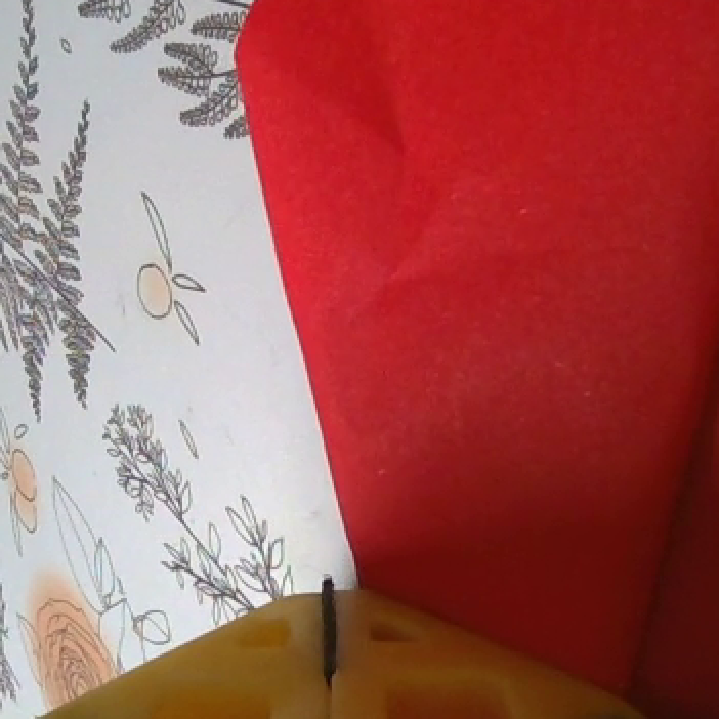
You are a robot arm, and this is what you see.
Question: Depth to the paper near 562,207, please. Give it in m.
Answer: approximately 0.067 m

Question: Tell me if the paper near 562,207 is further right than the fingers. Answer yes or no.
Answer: yes

